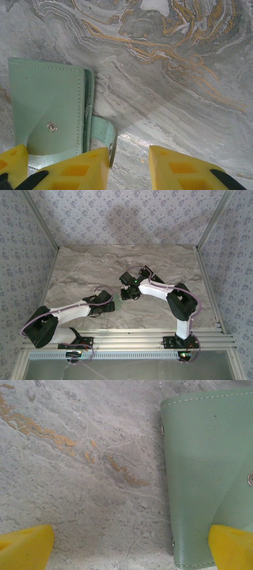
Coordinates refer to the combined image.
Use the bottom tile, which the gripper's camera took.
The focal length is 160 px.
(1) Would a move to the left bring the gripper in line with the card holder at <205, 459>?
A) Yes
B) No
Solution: B)
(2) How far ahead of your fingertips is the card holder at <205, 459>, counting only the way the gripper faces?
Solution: 1.2 cm
